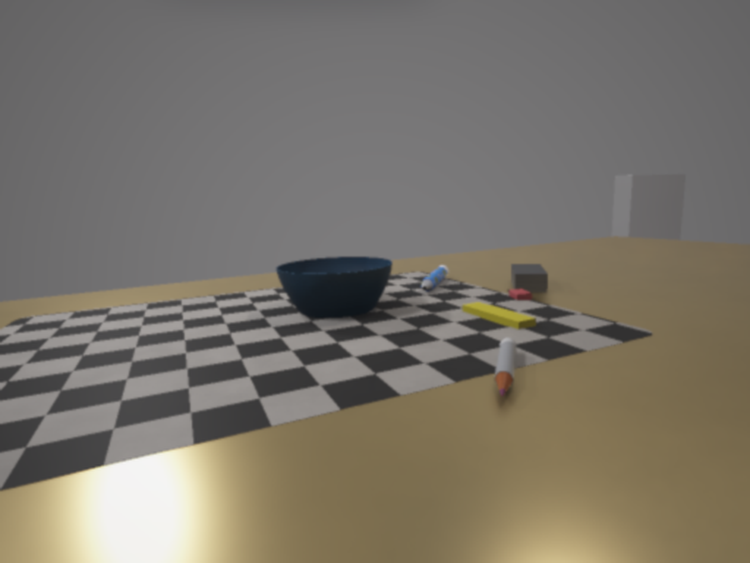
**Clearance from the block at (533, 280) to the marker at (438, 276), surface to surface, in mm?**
Roughly 95mm.

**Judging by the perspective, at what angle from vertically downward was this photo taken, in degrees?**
Roughly 80°.

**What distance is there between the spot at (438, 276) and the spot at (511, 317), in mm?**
Roughly 209mm.

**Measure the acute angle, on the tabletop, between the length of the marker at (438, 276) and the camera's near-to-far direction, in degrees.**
Roughly 19°.

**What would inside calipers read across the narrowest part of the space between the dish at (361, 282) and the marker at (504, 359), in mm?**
Roughly 161mm.

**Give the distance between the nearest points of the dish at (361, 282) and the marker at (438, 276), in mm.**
Roughly 60mm.

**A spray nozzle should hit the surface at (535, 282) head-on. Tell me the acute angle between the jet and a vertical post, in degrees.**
Roughly 90°.

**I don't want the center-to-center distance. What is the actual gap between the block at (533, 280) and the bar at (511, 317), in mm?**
Roughly 99mm.

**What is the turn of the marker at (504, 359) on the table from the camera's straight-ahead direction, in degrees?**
Roughly 19°.

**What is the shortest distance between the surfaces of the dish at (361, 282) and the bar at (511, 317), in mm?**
Roughly 87mm.

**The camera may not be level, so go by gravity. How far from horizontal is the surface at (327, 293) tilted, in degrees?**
Roughly 68°.

